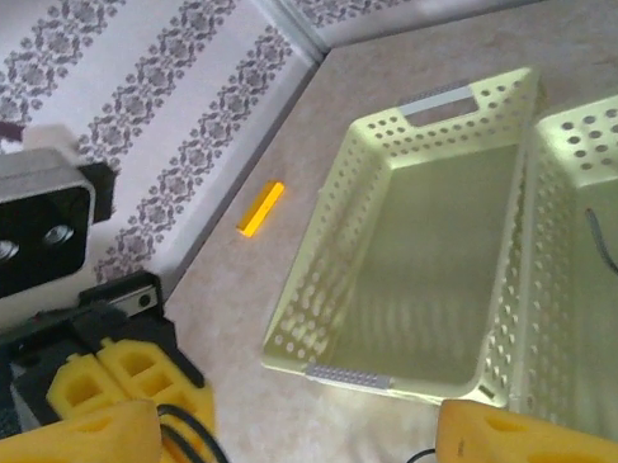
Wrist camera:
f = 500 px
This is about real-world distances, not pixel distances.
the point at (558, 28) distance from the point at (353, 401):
0.453 m.
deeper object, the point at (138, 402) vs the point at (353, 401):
The point at (353, 401).
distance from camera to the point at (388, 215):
0.558 m.
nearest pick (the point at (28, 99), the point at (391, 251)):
The point at (391, 251).
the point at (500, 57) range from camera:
0.586 m.
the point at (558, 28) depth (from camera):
0.550 m.
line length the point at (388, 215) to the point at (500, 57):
0.230 m.
